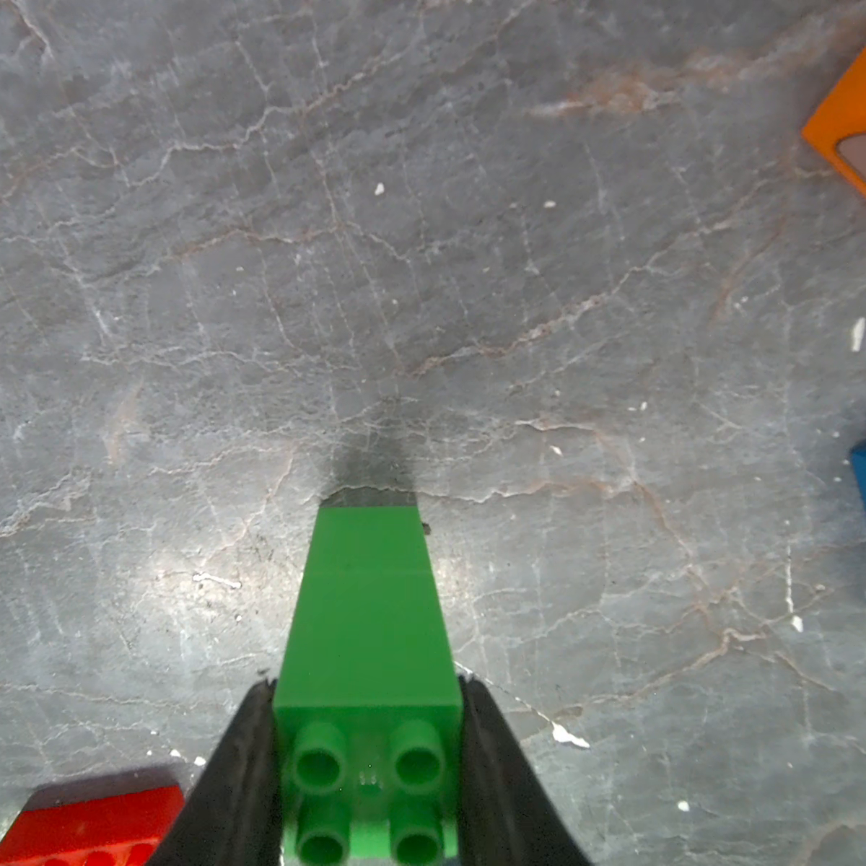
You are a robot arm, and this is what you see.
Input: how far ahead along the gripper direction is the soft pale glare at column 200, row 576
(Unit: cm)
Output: It's 6.0 centimetres.
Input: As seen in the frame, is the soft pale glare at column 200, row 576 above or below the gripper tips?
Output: In the frame, the soft pale glare at column 200, row 576 is above the gripper tips.
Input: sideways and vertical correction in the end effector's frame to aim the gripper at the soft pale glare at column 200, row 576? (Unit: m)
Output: It's 0.057 metres to the left and 0.023 metres down.
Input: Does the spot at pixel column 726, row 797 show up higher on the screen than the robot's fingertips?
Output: No.
